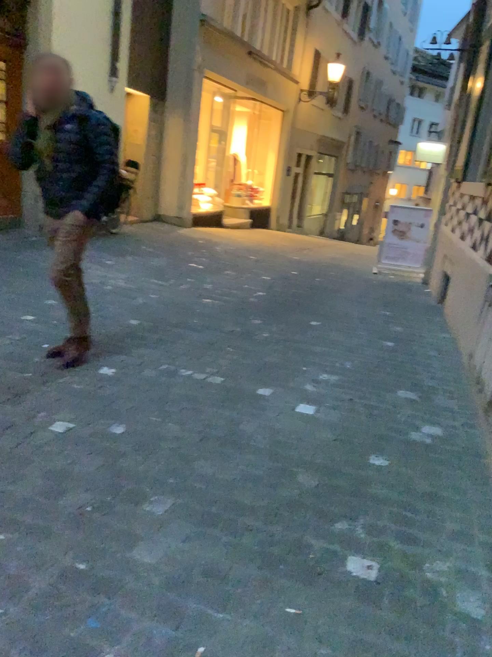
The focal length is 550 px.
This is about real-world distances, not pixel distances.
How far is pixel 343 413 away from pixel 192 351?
1.17m

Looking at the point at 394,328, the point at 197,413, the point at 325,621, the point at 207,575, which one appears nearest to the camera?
the point at 325,621

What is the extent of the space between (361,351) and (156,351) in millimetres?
1498

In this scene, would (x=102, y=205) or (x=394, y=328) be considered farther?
(x=394, y=328)

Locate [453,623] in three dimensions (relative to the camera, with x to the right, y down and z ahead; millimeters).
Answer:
(620, 898, 1622)

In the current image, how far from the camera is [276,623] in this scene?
5.08 ft

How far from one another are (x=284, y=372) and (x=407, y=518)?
4.88ft

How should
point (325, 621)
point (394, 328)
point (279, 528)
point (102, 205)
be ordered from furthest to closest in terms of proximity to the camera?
point (394, 328), point (102, 205), point (279, 528), point (325, 621)

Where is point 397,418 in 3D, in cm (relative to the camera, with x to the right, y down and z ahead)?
(83, 53, 297)

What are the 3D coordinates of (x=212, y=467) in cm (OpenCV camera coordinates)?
(-14, 62, 233)

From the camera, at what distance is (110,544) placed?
1802 mm

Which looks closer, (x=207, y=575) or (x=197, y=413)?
(x=207, y=575)

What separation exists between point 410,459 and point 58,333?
242cm

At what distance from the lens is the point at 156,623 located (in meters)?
1.51

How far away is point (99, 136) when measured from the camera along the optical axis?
2996 millimetres

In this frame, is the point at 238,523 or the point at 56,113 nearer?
the point at 238,523

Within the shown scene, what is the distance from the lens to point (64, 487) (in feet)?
6.82

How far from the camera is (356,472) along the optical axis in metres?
2.38

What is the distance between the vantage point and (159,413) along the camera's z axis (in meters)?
2.76

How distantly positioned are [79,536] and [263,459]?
2.90 feet

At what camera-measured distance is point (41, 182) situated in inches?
120

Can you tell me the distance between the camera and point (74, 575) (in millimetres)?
1660

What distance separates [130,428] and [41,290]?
8.31 feet
